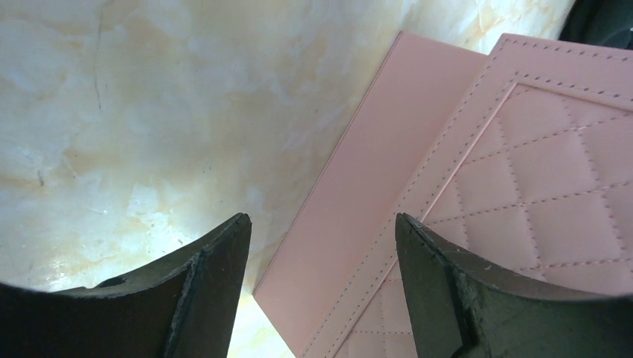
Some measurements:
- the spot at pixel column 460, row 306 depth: 3 inches
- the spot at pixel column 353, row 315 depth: 7 inches
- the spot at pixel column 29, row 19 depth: 4 inches
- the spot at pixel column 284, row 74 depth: 7 inches
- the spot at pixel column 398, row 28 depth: 8 inches
